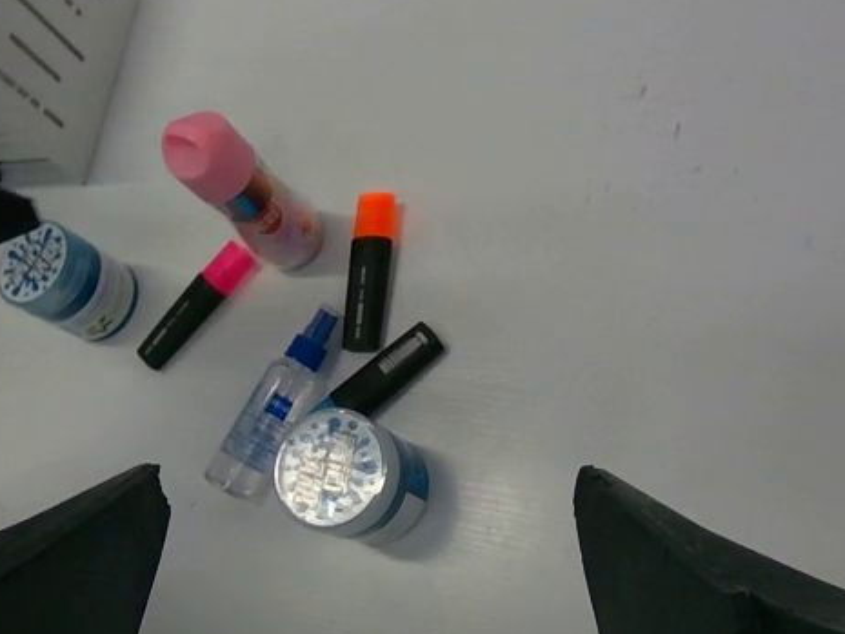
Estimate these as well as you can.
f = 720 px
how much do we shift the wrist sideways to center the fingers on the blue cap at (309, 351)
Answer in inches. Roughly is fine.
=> left 2 in
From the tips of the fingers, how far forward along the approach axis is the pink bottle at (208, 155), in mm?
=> about 252 mm
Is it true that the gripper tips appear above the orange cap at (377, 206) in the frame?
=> no
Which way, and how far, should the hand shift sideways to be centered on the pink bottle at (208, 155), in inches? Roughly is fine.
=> left 4 in
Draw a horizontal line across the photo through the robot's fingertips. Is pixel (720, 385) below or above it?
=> above
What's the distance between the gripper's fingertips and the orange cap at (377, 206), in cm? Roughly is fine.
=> about 34 cm
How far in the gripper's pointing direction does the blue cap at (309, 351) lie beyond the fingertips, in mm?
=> about 220 mm
